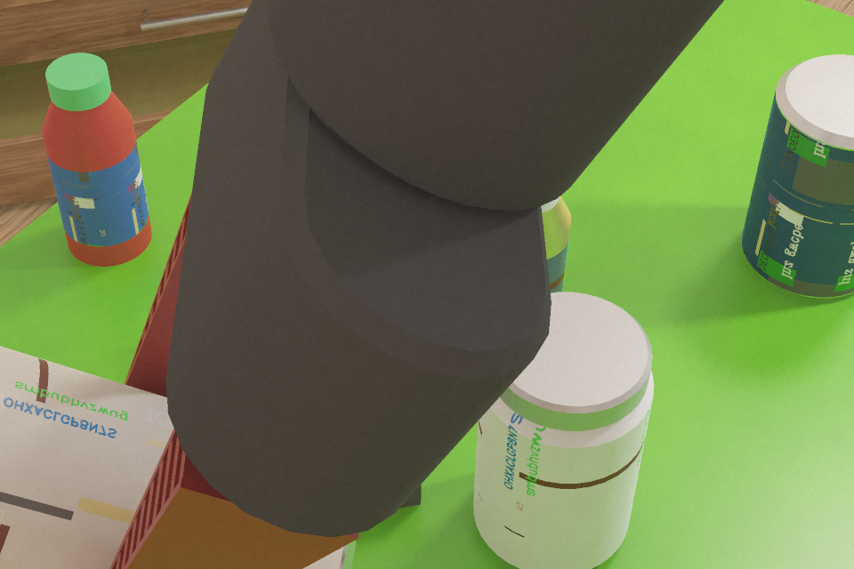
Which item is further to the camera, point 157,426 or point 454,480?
point 454,480

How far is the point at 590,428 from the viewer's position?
22.49 inches

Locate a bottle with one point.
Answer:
(94,164)

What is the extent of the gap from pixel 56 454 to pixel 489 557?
0.329 m

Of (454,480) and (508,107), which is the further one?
(454,480)

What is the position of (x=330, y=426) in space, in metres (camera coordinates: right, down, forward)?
(-0.017, 0.025, 0.253)

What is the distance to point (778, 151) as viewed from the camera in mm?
721

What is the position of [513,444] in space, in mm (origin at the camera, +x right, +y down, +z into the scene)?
(35, 64, 586)

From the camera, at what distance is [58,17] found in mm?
1736

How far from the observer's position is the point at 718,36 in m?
0.931

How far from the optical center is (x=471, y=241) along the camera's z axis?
0.264 m

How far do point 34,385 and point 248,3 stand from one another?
1.487 m

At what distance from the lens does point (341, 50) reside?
252mm

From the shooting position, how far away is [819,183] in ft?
2.331

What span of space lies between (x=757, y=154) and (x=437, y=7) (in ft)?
2.107

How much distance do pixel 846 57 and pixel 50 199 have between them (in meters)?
1.239

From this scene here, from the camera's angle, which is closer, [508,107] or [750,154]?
[508,107]

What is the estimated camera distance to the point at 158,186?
2.706 ft
